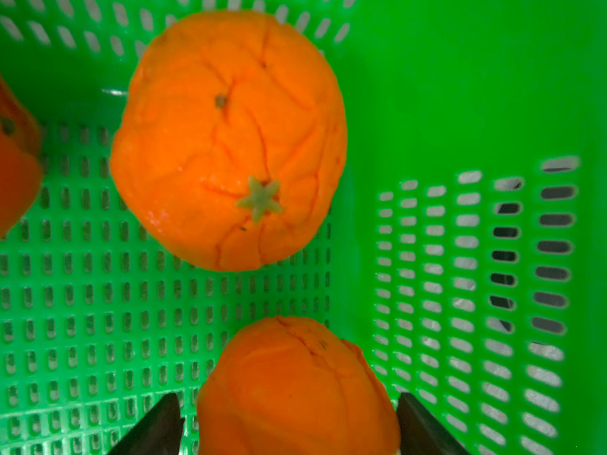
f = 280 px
- What's the as-the-crow-flies distance from pixel (530,151) to the tray at pixel (460,86)? Roughly is fine.
- ~3 centimeters
- Which is further off, pixel (19,153) or the tray at pixel (460,86)?
- the tray at pixel (460,86)
- Which is closest to the camera between pixel (238,315) and the bare orange at pixel (299,361)?
- the bare orange at pixel (299,361)
- What's the 3D distance the bare orange at pixel (299,361) to pixel (266,89)? Roughly is fine.
- ~7 centimeters
- From this vantage point, how far off is pixel (360,454)? Roughly is fine.
- ~7 centimeters
